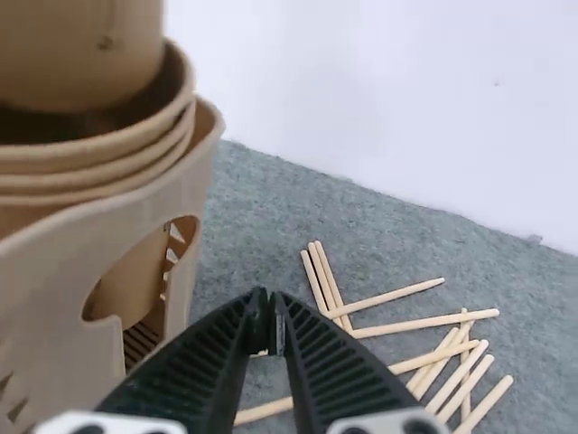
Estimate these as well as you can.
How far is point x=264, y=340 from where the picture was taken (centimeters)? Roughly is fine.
about 12 cm

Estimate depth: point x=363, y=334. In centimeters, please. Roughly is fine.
about 29 cm

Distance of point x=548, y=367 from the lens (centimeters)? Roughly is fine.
about 30 cm

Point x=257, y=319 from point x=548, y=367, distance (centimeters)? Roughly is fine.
about 28 cm

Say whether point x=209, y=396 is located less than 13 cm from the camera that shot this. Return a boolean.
true

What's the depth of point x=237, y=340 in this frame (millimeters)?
about 105 mm

